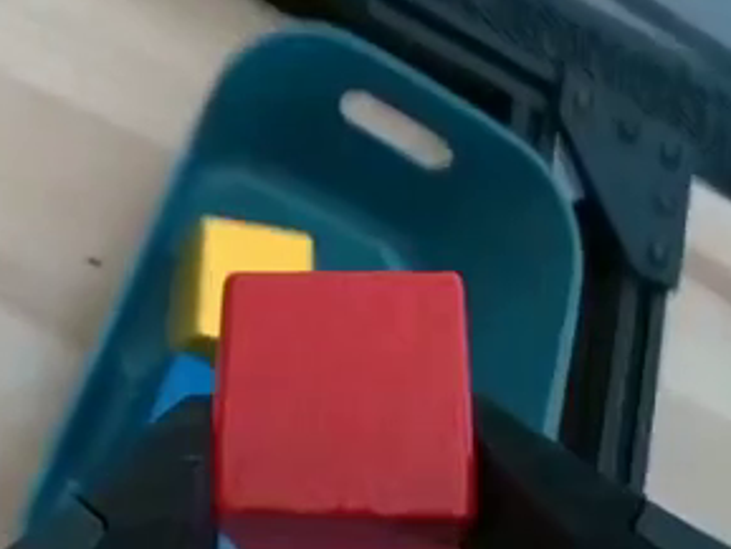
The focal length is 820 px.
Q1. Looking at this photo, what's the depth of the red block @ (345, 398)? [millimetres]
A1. 92 mm.

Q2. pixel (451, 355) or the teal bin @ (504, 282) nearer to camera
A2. Pixel (451, 355).

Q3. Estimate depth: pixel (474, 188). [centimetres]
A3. 23.2 cm.

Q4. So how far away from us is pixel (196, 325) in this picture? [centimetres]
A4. 18.9 cm.

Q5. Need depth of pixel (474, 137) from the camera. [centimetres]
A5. 21.9 cm.

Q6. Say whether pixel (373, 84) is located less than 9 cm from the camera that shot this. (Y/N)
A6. N.

